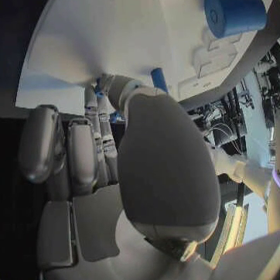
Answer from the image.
Given 0.2 m, is the point at column 89, row 64 nearer the camera than that?
Yes.

I want to know how far the point at column 131, row 52 is from the camera. I need it in m. Roughly is fine.
0.10

If I'm looking through this camera, how far away is the peg located at column 159, row 78? I need it in m. Roughly is fine.
0.12

Please tell me the depth of the point at column 97, row 54 as seen from the camera. I need it in m. Roughly is fine.
0.09

How far off is the point at column 204, row 69 from whoever took this picture? I need it in m. Roughly is fine.
0.14

